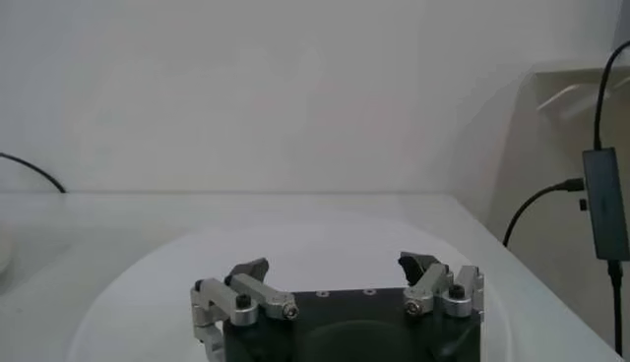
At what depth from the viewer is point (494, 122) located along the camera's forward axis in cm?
53.0

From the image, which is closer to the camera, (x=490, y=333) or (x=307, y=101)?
(x=490, y=333)

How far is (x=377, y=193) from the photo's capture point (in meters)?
0.582

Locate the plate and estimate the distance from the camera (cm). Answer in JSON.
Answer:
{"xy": [148, 284], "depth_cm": 28.0}

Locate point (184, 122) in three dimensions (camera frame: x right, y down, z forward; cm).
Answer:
(-23.0, -11.1, 55.6)

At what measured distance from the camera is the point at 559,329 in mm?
250

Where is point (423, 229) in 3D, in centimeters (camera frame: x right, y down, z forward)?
(14.0, 5.6, 43.0)

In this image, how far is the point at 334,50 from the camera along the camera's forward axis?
50.5 centimetres

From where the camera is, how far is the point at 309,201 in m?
0.548

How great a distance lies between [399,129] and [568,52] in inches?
10.75

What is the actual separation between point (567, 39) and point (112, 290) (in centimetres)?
65.9

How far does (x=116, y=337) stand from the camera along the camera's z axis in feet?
0.723

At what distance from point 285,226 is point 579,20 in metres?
0.522

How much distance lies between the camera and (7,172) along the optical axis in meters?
0.603

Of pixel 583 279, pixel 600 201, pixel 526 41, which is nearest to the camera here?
pixel 600 201

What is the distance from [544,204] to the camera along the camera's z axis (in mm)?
554

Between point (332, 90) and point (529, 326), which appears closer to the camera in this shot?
point (529, 326)

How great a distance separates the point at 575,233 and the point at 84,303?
70.1 cm
